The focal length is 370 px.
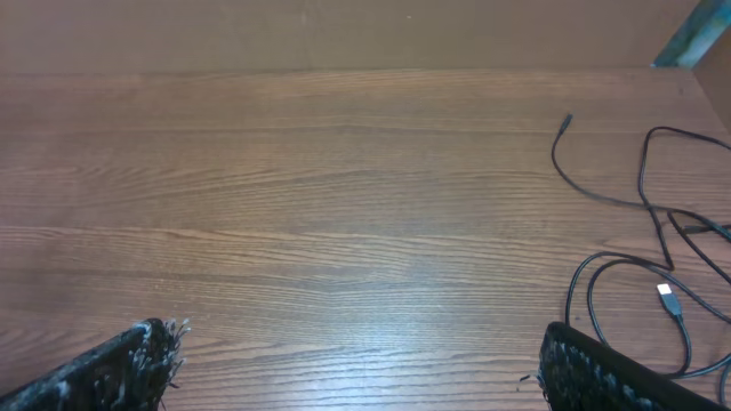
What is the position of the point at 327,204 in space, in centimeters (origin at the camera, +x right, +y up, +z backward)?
(-5.6, -0.2, -59.4)

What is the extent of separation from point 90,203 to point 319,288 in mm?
430

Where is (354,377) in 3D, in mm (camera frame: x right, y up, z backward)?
(-9, -217, -461)

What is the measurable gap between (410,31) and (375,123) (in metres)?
0.185

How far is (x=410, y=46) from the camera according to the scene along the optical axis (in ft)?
2.322

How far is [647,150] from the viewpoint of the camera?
0.609 meters

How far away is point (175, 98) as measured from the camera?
2.456 ft

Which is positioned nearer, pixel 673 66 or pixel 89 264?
pixel 89 264

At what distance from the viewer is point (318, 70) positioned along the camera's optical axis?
76.5 cm

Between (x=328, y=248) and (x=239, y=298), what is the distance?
144 millimetres

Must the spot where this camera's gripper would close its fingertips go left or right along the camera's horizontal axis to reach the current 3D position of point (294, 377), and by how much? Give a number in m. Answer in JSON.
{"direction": "left", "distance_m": 0.086}

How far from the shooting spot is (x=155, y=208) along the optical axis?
2.007ft

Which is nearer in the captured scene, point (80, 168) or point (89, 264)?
point (89, 264)

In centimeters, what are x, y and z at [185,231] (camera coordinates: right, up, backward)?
(-28.0, -4.4, -58.6)

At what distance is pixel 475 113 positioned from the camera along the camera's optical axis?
676 mm

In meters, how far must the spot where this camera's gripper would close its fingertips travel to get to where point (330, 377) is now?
0.412

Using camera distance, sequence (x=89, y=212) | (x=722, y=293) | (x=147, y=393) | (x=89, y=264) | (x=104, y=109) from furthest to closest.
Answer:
(x=104, y=109), (x=89, y=212), (x=89, y=264), (x=722, y=293), (x=147, y=393)

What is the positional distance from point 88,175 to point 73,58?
308mm

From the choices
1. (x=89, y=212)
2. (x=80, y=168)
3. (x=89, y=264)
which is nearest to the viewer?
(x=89, y=264)

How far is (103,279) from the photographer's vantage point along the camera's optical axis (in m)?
0.551

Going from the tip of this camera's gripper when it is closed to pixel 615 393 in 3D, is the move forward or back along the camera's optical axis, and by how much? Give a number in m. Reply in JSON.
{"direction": "back", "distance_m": 0.026}

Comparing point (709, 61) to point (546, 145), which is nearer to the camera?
point (546, 145)

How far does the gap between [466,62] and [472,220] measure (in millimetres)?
352

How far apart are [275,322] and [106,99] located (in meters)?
0.617

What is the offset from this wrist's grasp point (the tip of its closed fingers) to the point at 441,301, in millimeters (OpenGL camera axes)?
(107, -98, -407)

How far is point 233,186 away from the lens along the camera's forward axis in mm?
624

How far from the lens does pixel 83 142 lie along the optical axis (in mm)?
701
